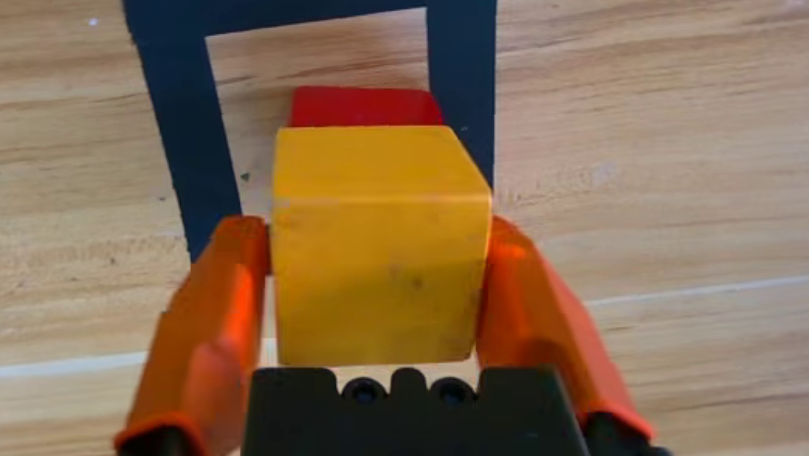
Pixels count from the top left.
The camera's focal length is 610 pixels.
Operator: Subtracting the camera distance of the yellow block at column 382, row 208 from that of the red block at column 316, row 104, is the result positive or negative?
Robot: positive
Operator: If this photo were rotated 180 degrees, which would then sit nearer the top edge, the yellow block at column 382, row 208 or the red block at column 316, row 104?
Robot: the yellow block
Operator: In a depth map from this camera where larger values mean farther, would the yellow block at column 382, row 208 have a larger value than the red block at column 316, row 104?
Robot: no
